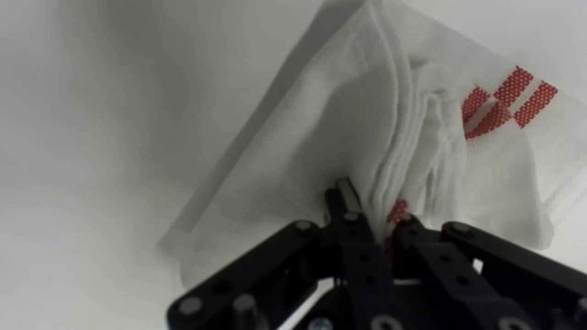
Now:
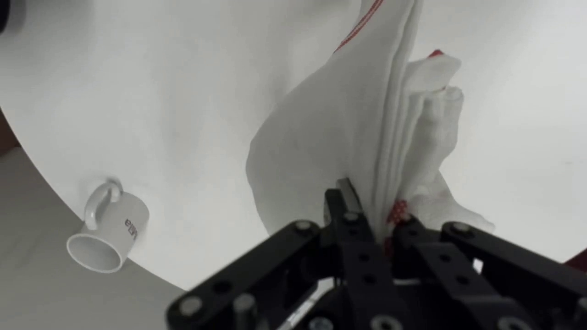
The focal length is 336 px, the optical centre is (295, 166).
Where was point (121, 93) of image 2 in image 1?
out of view
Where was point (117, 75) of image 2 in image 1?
out of view
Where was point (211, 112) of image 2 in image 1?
out of view
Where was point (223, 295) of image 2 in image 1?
on the gripper
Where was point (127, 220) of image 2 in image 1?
out of view
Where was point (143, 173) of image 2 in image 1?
out of view
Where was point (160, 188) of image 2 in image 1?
out of view
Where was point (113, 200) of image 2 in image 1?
out of view
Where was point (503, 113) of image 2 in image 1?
hidden
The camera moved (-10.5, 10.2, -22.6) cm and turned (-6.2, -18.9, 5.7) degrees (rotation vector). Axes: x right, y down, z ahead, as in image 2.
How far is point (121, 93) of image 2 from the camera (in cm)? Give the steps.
Match in image 1: out of view, so can't triangulate
Depth: about 44.9 cm
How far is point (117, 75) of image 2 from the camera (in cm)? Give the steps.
Match in image 1: out of view, so can't triangulate
Depth: about 43.5 cm
